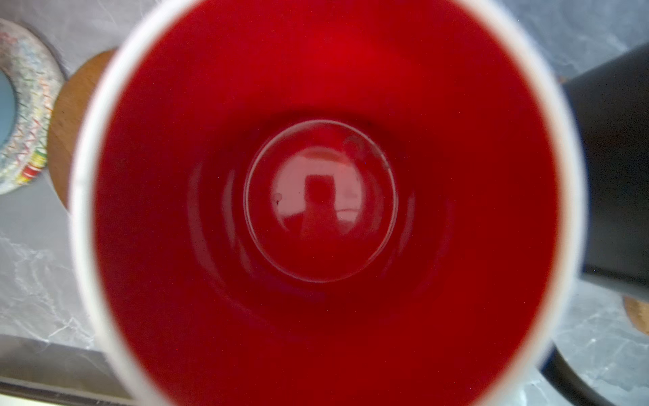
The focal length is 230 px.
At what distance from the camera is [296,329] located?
0.08 metres

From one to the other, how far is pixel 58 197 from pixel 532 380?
31.2 cm

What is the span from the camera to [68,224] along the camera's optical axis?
0.15 metres

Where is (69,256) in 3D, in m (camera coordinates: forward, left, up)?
(0.146, 0.158, -0.037)

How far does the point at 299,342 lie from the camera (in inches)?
2.78

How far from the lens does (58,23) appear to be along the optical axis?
14.7cm

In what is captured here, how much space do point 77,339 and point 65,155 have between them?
109mm

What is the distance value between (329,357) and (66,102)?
0.629 feet

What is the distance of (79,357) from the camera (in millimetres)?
146

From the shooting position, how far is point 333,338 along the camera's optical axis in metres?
0.07

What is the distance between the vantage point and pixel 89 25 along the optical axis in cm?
14.6

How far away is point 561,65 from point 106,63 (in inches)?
10.57

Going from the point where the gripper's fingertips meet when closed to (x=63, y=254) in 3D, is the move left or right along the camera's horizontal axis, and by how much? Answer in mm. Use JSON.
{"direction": "left", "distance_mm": 162}

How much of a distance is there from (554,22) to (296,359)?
215mm

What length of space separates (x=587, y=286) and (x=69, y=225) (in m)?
0.32

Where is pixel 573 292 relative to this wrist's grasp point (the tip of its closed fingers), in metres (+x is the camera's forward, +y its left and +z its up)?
(0.040, -0.153, -0.003)

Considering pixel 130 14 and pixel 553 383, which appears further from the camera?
pixel 130 14

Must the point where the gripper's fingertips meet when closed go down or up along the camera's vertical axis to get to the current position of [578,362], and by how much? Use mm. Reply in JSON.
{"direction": "down", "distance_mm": 41}

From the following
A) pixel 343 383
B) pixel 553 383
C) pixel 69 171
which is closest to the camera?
pixel 343 383

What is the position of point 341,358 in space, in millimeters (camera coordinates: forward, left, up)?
(64, -7, -43)

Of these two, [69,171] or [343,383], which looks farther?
[69,171]

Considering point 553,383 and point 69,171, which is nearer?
point 553,383

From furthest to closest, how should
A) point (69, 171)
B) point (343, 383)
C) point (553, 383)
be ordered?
1. point (69, 171)
2. point (553, 383)
3. point (343, 383)

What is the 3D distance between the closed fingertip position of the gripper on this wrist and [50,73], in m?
0.21

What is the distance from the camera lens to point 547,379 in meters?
0.09

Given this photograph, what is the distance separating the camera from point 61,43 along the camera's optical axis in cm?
14.6

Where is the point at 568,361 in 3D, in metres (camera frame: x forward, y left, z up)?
(0.134, -0.148, -0.091)
